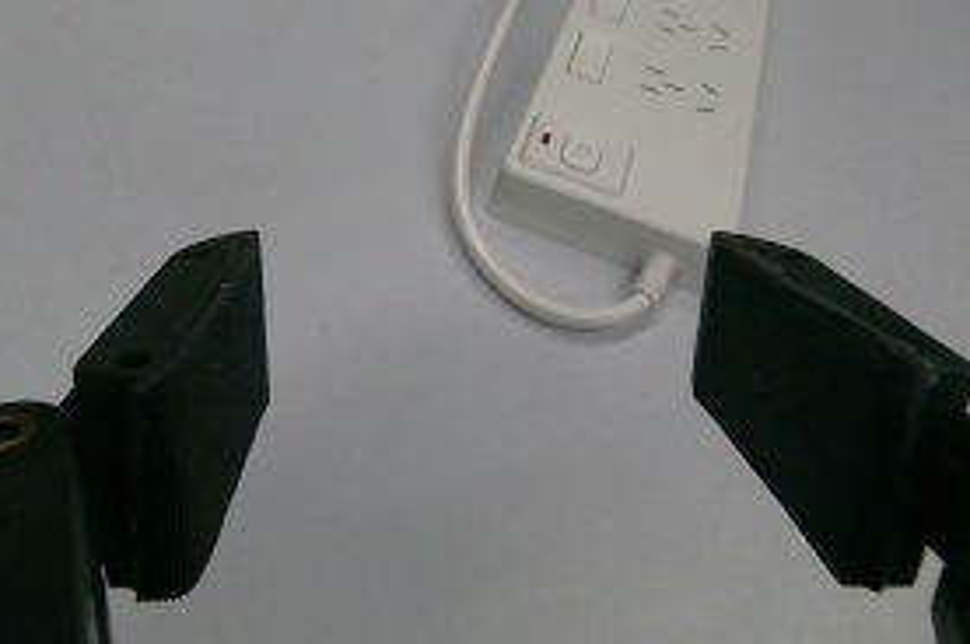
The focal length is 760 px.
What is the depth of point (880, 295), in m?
0.287
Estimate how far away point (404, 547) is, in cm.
20.8
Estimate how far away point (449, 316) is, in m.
0.254
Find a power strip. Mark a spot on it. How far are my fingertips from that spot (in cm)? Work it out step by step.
Where the fingertips would meet: at (498, 294), depth ≈ 11.2 cm
Power strip: at (628, 155), depth ≈ 27.6 cm
Ahead = object depth - fingertip depth = 27.6 - 11.2 = 16.4 cm
Right of the fingertips ≈ 6.2 cm
Down from the fingertips ≈ -4.7 cm
Total distance = √(ahead² + right² + down²) = √(16.4² + 6.2² + (-4.7)²) = 18.2 cm
